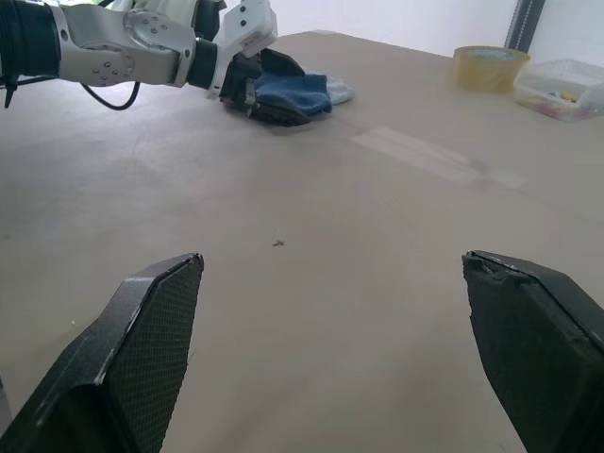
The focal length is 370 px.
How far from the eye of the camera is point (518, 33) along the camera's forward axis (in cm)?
77.7

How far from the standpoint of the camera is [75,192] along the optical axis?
0.335m

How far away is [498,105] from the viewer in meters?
0.520

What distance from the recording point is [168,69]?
37.2cm

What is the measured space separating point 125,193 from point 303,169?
0.166 metres

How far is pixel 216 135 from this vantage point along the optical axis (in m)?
0.430

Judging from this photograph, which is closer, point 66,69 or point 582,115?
point 66,69

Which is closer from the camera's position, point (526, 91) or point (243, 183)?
point (243, 183)

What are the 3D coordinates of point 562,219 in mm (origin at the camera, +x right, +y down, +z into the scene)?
(216, -6, 300)

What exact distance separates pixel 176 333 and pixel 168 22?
1.213 ft

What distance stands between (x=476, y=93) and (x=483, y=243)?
37.6 cm

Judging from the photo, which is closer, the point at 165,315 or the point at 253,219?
the point at 165,315

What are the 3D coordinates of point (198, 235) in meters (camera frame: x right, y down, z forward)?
(-0.076, 0.007, 0.283)

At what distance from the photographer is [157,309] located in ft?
0.236

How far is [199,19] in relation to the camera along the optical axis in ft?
1.321

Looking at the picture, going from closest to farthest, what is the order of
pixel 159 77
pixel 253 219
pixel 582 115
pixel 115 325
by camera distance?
pixel 115 325 → pixel 253 219 → pixel 159 77 → pixel 582 115

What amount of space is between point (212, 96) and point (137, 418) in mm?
405

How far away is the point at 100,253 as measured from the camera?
268mm

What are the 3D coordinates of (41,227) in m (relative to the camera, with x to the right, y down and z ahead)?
(-0.205, 0.001, 0.293)

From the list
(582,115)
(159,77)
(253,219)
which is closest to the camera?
(253,219)

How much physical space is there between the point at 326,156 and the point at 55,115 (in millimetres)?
372

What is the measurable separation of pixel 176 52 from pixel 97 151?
0.454 ft

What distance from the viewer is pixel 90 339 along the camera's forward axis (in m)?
0.062
